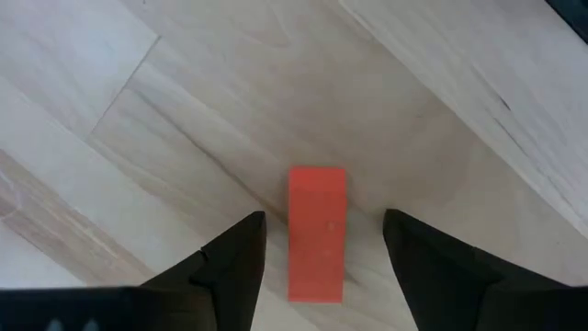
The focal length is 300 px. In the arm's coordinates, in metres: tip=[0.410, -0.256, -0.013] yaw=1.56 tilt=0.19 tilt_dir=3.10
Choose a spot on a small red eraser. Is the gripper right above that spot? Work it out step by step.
Small red eraser: at (316, 233)
Where the gripper would land: (323, 220)
Offset right in the image ≈ -0.004 m
Offset up in the image ≈ 0.003 m
Image right, in the arm's axes = (cos(yaw), sin(yaw)) = (cos(1.56), sin(1.56)) = (0.011, 1.000)
Image up, in the arm's axes = (-sin(yaw), cos(yaw)) = (-1.000, 0.011)
Move = offset right · image right + offset up · image up = -0.004 · (0.011, 1.000) + 0.003 · (-1.000, 0.011) = (-0.003, -0.004) m
New position = tip + move = (0.410, -0.256) + (-0.003, -0.004) = (0.407, -0.260) m
Length of the move = √((-0.003)² + (-0.004)²) = 0.005 m
Lined up (within 0.02 m)? 0.005 < 0.02, so yes
